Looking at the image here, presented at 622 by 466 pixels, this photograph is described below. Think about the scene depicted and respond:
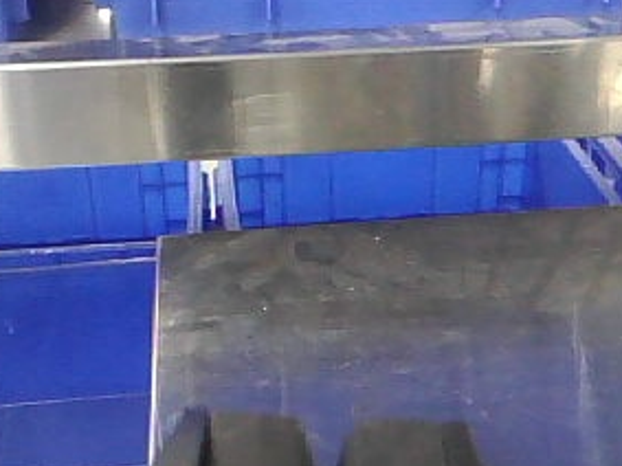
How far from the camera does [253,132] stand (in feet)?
1.916

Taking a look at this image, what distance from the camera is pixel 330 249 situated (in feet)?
1.941

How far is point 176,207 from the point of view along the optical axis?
1427 mm

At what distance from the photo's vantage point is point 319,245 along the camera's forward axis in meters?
0.597

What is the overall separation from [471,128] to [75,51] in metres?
0.218

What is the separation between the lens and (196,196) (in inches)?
48.35

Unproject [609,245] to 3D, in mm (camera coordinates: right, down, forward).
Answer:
(163, 7, 591)

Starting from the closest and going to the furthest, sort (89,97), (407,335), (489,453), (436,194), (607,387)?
(489,453) < (607,387) < (407,335) < (89,97) < (436,194)

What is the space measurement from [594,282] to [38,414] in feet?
2.421

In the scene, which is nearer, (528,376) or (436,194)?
(528,376)

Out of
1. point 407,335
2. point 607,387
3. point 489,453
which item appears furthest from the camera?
point 407,335

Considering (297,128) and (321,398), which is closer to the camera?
(321,398)

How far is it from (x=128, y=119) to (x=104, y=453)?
0.582 metres

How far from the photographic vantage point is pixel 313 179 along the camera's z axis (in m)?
1.351

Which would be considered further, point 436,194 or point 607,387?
point 436,194

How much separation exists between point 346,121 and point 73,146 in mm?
147

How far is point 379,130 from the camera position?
23.29 inches

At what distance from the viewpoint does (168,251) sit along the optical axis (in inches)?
23.13

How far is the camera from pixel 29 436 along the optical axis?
1.098 m

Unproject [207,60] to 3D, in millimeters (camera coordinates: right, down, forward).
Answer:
(-54, -90, 564)

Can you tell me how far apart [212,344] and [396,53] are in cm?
18.4

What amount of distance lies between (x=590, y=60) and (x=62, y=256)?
658 mm

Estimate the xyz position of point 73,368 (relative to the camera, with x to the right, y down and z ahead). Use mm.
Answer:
(-252, 144, 1138)
